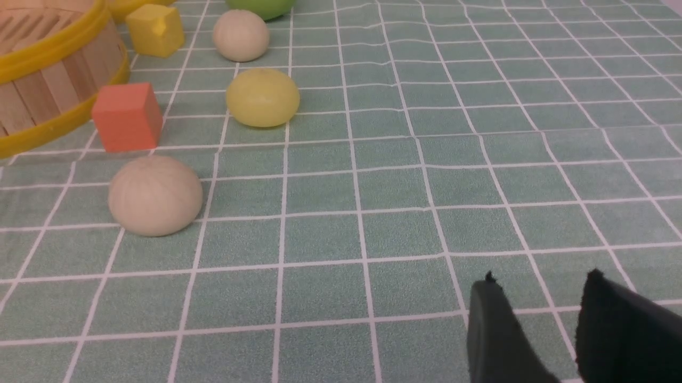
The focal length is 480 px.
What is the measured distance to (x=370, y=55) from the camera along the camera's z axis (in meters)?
0.466

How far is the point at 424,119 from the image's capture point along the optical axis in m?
0.378

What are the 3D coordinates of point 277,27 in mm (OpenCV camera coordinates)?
(-79, -184, 517)

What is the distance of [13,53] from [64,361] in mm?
223

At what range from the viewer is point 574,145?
34.9cm

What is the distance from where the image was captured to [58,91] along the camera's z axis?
1.186ft

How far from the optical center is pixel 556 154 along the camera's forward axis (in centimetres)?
34.1

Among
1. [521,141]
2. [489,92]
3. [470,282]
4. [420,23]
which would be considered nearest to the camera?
[470,282]

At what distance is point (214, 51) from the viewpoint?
477mm

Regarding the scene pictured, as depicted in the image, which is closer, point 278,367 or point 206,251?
point 278,367

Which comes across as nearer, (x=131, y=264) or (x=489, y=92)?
(x=131, y=264)

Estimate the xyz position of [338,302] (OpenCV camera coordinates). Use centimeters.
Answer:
(-0.7, 5.4, 25.4)

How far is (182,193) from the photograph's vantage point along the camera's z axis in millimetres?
285

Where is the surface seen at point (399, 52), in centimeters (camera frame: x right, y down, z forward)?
(4.7, -14.3, 46.7)

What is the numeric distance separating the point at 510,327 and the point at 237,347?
0.578 ft

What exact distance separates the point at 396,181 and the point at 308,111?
11.3 cm

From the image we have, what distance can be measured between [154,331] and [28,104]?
0.215 m

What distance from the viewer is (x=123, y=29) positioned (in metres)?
0.508

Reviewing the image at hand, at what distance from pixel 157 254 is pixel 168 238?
1.3 centimetres

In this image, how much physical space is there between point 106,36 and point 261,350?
308 millimetres

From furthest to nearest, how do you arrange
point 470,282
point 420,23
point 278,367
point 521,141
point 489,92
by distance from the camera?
point 420,23, point 489,92, point 521,141, point 470,282, point 278,367

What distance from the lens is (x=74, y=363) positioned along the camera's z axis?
23.6 cm
